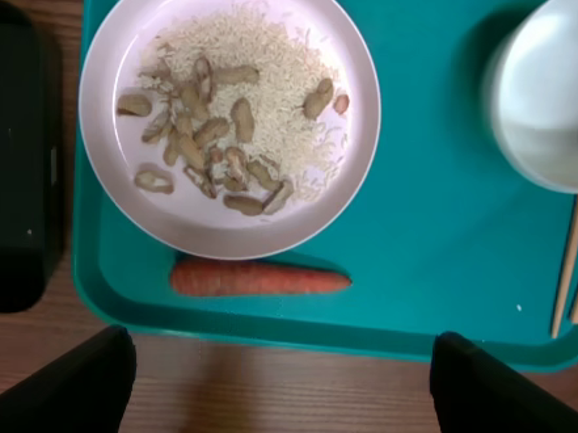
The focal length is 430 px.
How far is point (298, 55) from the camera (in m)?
0.269
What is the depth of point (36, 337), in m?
0.317
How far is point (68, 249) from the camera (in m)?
0.302
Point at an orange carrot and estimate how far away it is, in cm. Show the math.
Pixel: (202, 277)
Edges: (171, 276), (344, 276)
Apparent size = 344 - 171 = 173 px
Actual size ~ 12.3 cm
Distance from the camera = focal length * actual size / apparent size = 430 * 12.3 / 173 = 30.6 cm
